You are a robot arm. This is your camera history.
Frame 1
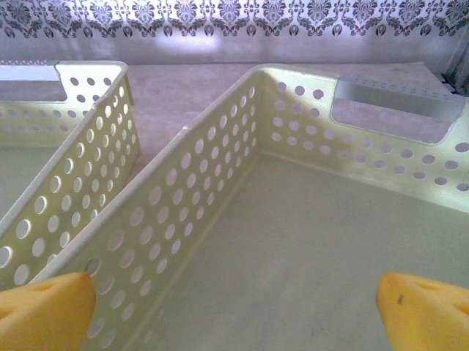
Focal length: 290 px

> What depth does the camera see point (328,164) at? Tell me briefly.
The distance from the camera to point (328,164) is 25.0 cm.
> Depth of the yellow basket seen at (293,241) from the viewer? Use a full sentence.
From the viewpoint of this photo, the yellow basket seen at (293,241) is 20.3 cm away.
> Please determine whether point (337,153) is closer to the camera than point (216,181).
Nope.
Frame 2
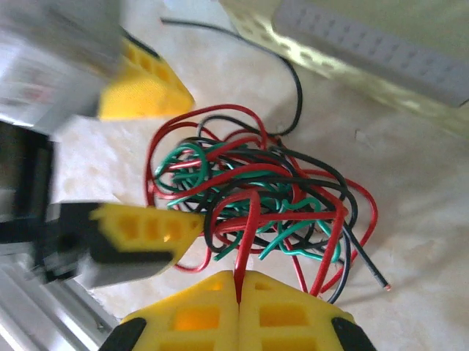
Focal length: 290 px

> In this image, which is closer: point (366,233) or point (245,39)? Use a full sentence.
Between point (366,233) and point (245,39), the lens is nearest to point (366,233).
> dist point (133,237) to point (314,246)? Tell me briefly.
The distance from point (133,237) to point (314,246) is 10.2 cm.
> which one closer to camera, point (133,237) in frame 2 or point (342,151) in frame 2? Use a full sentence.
For point (133,237) in frame 2 versus point (342,151) in frame 2, closer to the camera is point (133,237) in frame 2.
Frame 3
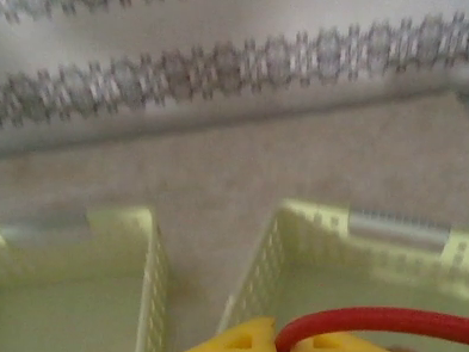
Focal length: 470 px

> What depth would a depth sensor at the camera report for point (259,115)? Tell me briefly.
The depth of point (259,115) is 60.4 cm.
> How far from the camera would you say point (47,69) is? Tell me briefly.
The z-distance from the camera to point (47,69) is 54.5 cm.
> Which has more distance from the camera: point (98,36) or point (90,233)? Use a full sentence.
Out of point (90,233) and point (98,36), the one further from the camera is point (98,36).
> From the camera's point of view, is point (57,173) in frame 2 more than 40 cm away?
Nope.
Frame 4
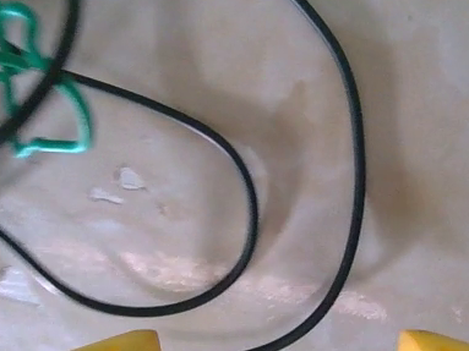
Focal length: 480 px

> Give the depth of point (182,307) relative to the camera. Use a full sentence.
The estimated depth of point (182,307) from the camera is 15.4 cm.
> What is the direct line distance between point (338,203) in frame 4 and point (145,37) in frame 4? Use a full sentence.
From point (338,203) in frame 4 to point (145,37) in frame 4 it is 7.4 cm.
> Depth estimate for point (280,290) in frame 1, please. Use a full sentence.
The estimated depth of point (280,290) in frame 1 from the camera is 17.8 cm.
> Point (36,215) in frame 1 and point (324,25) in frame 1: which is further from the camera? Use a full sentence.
When point (36,215) in frame 1 and point (324,25) in frame 1 are compared by camera distance, the farther is point (324,25) in frame 1.
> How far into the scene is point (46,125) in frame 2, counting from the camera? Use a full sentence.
In camera coordinates, point (46,125) in frame 2 has a depth of 10.8 cm.
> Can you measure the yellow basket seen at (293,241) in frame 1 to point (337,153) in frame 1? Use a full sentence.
The segment joining the yellow basket seen at (293,241) in frame 1 and point (337,153) in frame 1 has a length of 8.7 cm.
